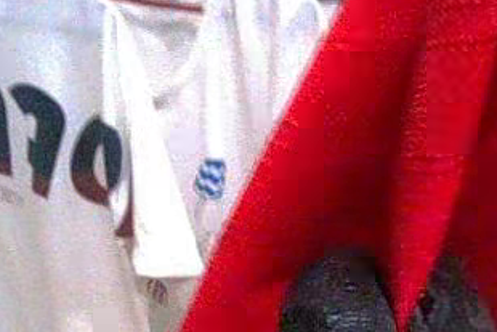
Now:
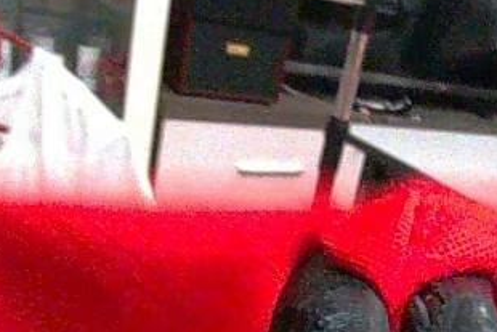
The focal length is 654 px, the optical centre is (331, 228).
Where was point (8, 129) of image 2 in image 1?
[203, 9]
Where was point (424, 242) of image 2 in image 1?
moved
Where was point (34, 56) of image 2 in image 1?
out of view
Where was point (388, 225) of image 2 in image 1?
moved
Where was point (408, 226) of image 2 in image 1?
moved
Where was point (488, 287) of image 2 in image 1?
on the gripper
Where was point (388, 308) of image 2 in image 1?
on the gripper
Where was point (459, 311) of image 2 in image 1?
on the gripper
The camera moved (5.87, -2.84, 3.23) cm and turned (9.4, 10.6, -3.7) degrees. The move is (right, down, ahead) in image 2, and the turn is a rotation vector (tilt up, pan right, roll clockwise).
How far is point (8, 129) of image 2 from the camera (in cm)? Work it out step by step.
In image 1: (203, 9)
Lens distortion: small
Corrected for the turn = (203, 9) rotated by (-9.4, -10.6, 3.7) degrees = (91, 103)
Parallax in x = 91 − 8 = 83 px
Pixels from centre = 91 − 331 = -240 px
Depth = (focal length × move right − pixels from centre × move ahead) ÷ parallax = (654 × 5.87 − (-240) × 3.23) ÷ 83 = (3838.98 − (-775.2)) ÷ 83 = 4614.18 ÷ 83 = 55.6 cm
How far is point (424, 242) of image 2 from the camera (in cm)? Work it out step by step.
In image 1: it moved, so can't triangulate
Depth ≈ 7.9 cm
